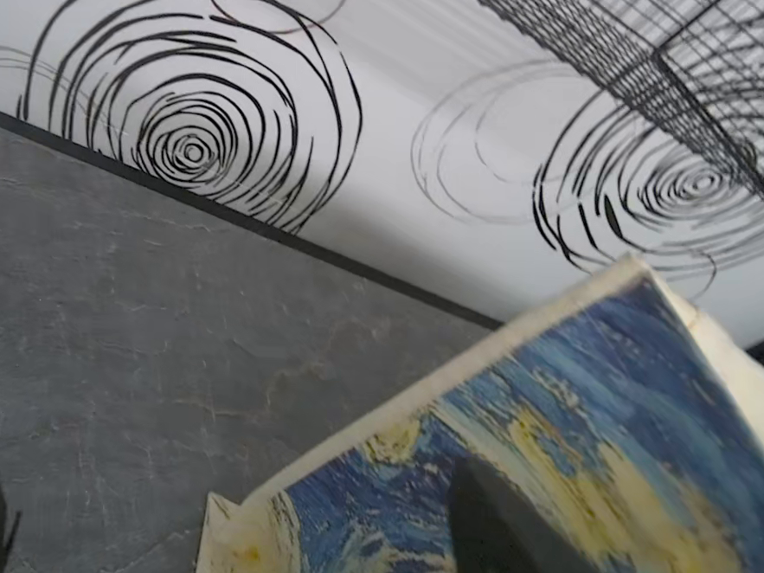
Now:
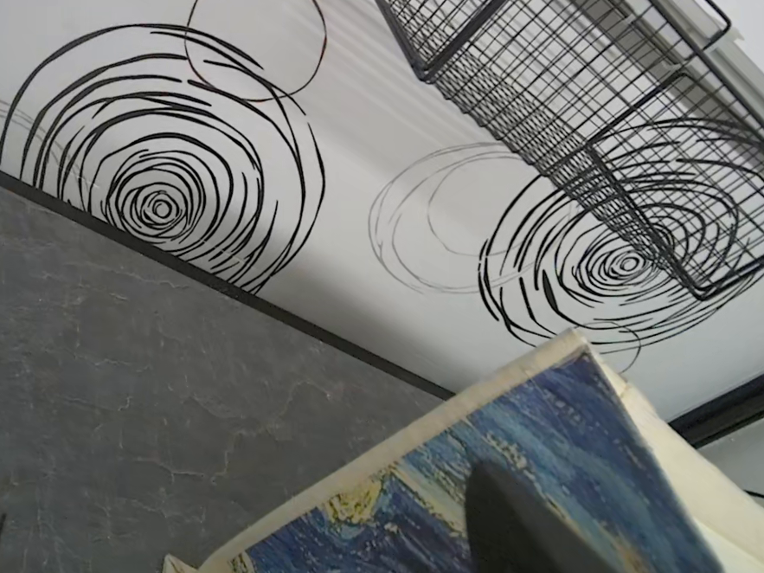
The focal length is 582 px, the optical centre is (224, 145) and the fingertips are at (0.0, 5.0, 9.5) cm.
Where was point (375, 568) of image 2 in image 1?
[415, 509]
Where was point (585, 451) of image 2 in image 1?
[645, 387]
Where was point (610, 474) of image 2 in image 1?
[675, 412]
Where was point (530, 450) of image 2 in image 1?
[583, 387]
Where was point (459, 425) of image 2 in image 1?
[503, 362]
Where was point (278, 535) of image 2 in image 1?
[315, 475]
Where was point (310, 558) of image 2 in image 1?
[348, 498]
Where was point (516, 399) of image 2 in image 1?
[566, 332]
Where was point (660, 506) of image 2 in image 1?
[734, 447]
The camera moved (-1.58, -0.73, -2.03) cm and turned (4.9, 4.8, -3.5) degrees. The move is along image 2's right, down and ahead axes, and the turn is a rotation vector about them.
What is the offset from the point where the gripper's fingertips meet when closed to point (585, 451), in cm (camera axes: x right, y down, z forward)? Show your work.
Match in image 1: (645, 387)
Lens distortion: small, but non-square pixels can throw off triangulation
Depth ≈ 21.1 cm
Right of the camera ≈ 13.1 cm
Down from the camera ≈ 10.4 cm
From the fingertips = (right, down, depth) − fingertips = (13.1, 10.4, 21.1) − (0.0, 5.0, 9.5) = (13.1, 5.4, 11.6) cm
Between the fingers? no
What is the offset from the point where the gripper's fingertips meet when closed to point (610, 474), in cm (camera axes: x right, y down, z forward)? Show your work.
Match in image 1: (675, 412)
Lens distortion: small
Without the rotation = (675, 412) rotated by (-4.9, -4.8, 3.5) degrees = (601, 483)
Shift in x = 601 − 610 = -9 px, too small to triangulate
Depth ≈ 20.2 cm
Right of the camera ≈ 13.5 cm
Down from the camera ≈ 10.7 cm
From the fingertips = (right, down, depth) − fingertips = (13.5, 10.7, 20.2) − (0.0, 5.0, 9.5) = (13.5, 5.7, 10.7) cm
Between the fingers? no
